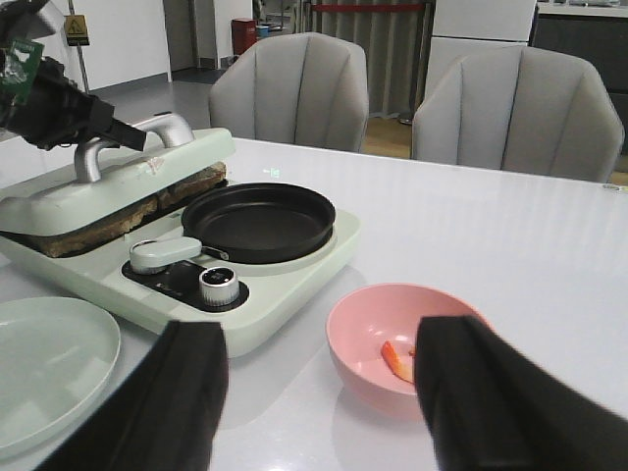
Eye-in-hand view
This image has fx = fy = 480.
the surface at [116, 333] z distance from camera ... 421 mm
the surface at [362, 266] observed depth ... 569 mm
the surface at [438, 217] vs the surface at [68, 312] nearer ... the surface at [68, 312]
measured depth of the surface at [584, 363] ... 432 mm
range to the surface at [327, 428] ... 365 mm
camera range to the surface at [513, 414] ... 74 mm
